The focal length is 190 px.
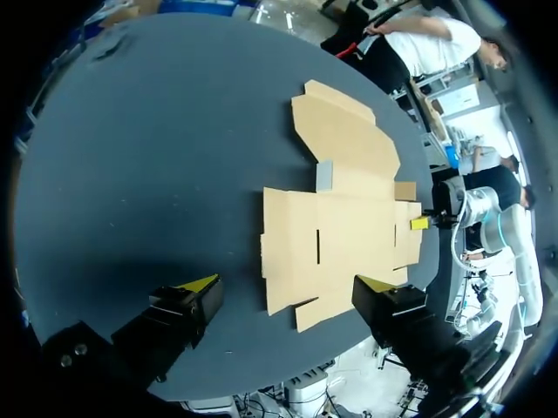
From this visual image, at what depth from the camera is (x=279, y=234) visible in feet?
0.636

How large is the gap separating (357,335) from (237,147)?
0.353 meters

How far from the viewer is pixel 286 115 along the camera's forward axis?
242mm

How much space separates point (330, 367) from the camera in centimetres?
110.7

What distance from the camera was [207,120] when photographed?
183 millimetres

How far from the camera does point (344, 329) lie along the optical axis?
9.70 inches

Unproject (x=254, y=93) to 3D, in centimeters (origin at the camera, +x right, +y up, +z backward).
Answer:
(-4.7, 17.5, -22.0)

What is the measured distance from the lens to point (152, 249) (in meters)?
0.140

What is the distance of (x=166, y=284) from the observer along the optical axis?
0.468ft

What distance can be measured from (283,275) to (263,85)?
27.0 centimetres

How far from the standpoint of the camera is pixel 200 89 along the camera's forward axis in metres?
0.180

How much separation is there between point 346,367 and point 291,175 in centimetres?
184.5

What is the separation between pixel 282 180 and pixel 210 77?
187 millimetres

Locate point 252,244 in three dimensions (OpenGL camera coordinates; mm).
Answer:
(-37, -32, -194)

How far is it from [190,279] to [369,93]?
0.593 m

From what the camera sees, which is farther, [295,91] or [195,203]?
[295,91]

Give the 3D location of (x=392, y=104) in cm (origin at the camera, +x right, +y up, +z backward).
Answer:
(39.2, 41.2, -50.4)

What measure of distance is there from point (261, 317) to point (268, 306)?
20mm

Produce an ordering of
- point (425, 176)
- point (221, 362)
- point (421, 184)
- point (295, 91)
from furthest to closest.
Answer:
1. point (425, 176)
2. point (421, 184)
3. point (295, 91)
4. point (221, 362)

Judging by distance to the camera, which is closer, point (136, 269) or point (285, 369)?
point (136, 269)

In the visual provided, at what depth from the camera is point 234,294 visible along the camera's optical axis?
0.578ft

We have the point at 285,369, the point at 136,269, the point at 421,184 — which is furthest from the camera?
the point at 421,184

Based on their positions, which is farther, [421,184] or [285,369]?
[421,184]
